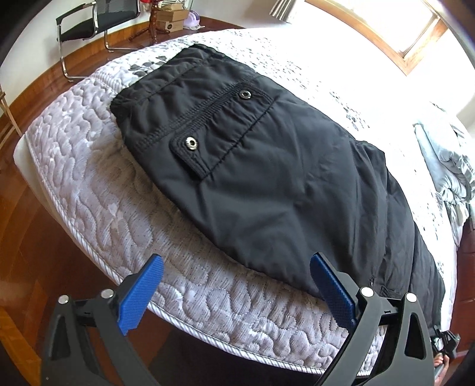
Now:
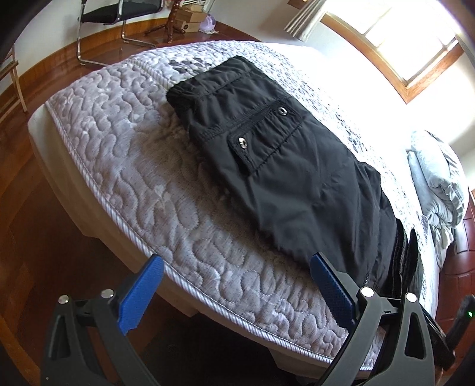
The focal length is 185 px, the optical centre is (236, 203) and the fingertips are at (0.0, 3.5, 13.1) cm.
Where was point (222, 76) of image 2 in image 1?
[171, 70]
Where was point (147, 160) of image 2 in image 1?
[100, 178]
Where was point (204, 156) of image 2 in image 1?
[143, 168]
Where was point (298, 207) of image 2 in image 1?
[273, 209]
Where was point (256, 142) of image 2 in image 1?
[212, 138]
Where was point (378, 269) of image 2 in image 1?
[387, 269]
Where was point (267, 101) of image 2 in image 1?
[227, 87]
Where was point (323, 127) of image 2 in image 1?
[305, 106]
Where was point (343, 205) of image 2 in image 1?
[335, 199]
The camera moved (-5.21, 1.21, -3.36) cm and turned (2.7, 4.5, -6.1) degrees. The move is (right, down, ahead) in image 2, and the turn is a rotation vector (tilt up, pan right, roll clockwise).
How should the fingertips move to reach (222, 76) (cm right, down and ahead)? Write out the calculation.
Match in image 1: (171, 70)
Lens distortion: too large to triangulate
Estimated depth ≈ 19.2 cm
Right of the camera ≈ -1.7 cm
Down from the camera ≈ -16.0 cm
From the fingertips = (right, down, depth) − fingertips = (-1.7, -16.0, 19.2) − (0.0, 3.5, 13.1) = (-1.7, -19.5, 6.1) cm
Would the fingertips close on that exact spot? no
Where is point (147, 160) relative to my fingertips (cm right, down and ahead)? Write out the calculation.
Match in image 1: (100, 178)
Lens distortion: too large to triangulate
Estimated depth ≈ 17.5 cm
Right of the camera ≈ -9.4 cm
Down from the camera ≈ -4.6 cm
From the fingertips = (right, down, depth) − fingertips = (-9.4, -4.6, 17.5) − (0.0, 3.5, 13.1) = (-9.4, -8.1, 4.4) cm
Would the fingertips close on that exact spot? no
